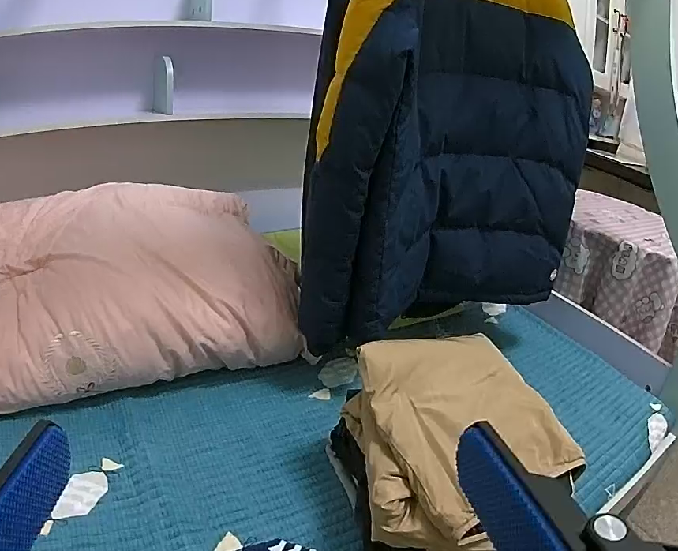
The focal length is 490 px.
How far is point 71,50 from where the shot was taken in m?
0.972

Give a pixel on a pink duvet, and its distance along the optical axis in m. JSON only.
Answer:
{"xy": [39, 290], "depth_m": 0.663}

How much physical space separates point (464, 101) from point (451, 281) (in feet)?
1.065

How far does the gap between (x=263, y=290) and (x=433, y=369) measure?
0.334 m

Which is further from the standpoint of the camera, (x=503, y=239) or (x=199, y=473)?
(x=503, y=239)

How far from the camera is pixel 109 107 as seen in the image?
3.562 feet

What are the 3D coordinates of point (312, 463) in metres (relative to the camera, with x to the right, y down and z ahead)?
(-0.033, 0.274, 0.682)

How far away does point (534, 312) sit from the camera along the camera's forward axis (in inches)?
50.70

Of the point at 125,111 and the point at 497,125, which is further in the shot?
the point at 125,111

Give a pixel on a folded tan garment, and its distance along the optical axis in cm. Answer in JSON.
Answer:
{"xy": [442, 432], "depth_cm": 55.2}

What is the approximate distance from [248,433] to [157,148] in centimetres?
81.2

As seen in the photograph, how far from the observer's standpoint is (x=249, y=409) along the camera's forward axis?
30.49 inches

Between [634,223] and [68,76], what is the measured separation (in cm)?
163.7

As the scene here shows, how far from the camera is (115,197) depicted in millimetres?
865

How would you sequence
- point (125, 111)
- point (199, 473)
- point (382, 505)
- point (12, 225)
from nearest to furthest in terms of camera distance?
point (382, 505) < point (199, 473) < point (12, 225) < point (125, 111)

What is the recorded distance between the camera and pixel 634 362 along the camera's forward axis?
1077 millimetres

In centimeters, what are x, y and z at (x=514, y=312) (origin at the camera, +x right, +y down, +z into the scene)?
(46.4, 9.1, 123.6)

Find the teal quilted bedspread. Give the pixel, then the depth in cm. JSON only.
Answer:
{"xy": [181, 534], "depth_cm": 52.8}

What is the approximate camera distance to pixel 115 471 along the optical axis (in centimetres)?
60.1

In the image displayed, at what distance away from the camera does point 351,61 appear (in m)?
0.600
